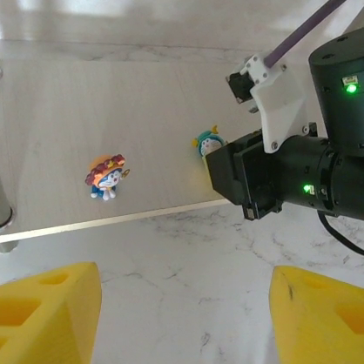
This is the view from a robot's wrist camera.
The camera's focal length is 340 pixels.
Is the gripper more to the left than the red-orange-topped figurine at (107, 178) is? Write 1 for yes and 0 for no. 0
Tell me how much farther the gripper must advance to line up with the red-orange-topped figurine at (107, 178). 180 millimetres
